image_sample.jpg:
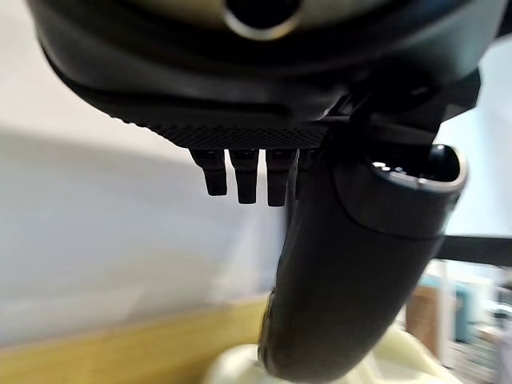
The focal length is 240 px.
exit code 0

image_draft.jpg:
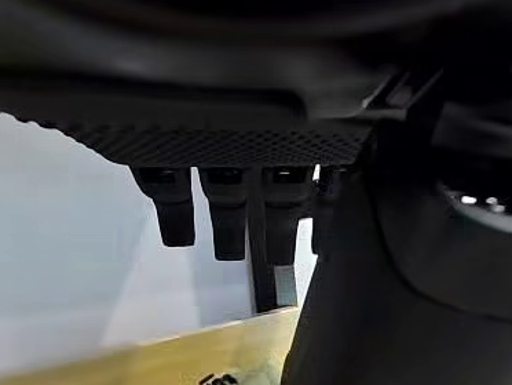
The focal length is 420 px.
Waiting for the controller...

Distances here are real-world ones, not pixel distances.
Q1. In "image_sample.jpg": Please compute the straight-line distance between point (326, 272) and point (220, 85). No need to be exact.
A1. 2 inches

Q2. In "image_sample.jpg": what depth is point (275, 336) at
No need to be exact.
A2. 4 inches

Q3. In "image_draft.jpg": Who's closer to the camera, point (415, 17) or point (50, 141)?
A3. point (415, 17)

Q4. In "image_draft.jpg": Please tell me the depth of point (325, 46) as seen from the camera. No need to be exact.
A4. 2 inches

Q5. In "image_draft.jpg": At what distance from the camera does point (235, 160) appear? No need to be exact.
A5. 3 inches

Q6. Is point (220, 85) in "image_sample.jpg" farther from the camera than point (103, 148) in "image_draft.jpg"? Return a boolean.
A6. false

